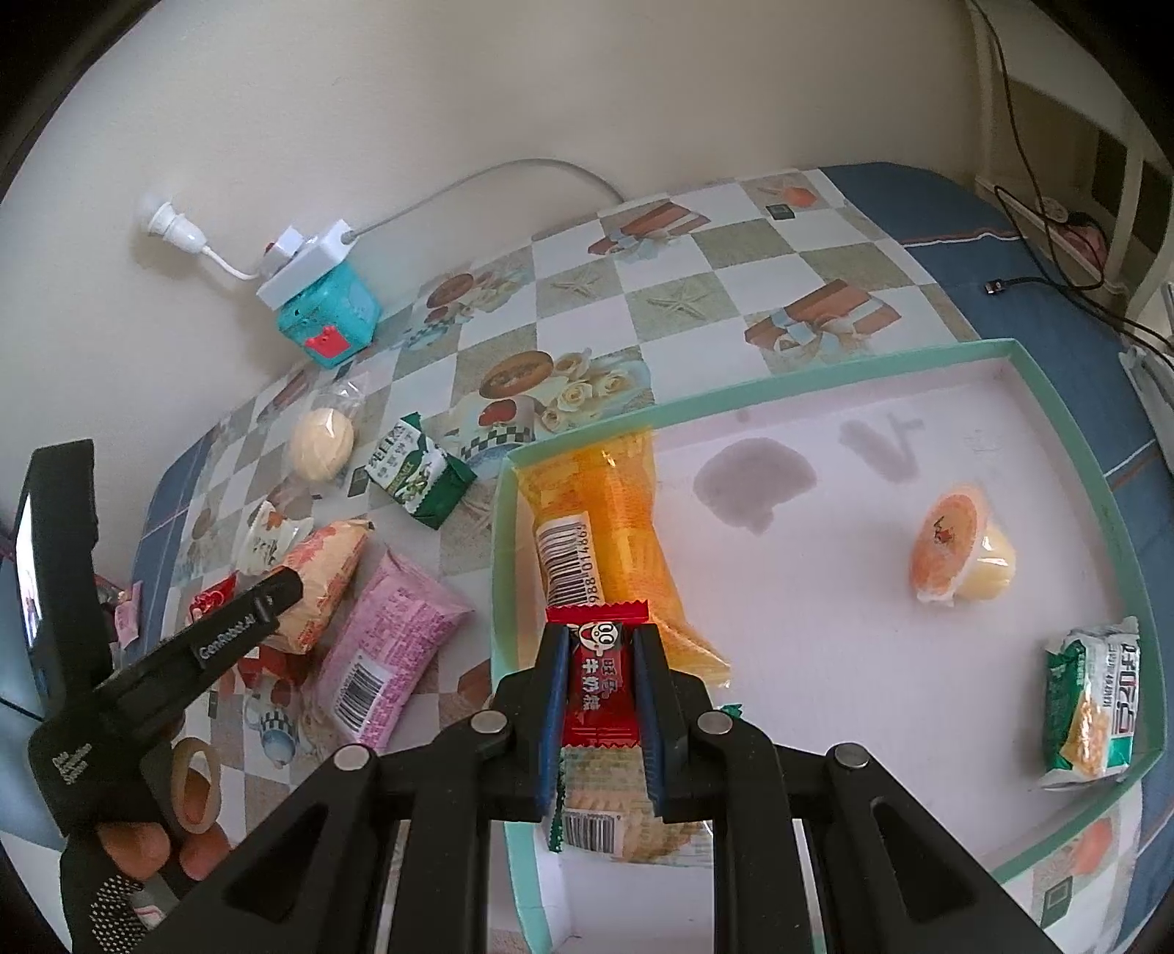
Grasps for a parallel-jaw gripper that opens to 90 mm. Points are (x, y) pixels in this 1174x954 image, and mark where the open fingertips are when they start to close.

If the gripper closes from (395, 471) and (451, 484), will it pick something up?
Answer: No

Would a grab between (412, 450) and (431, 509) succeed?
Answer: No

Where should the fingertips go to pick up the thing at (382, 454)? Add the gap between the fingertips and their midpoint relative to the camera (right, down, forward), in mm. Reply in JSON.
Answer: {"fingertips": [[386, 514], [450, 436]], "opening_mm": 63, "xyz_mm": [-109, -26, 263]}

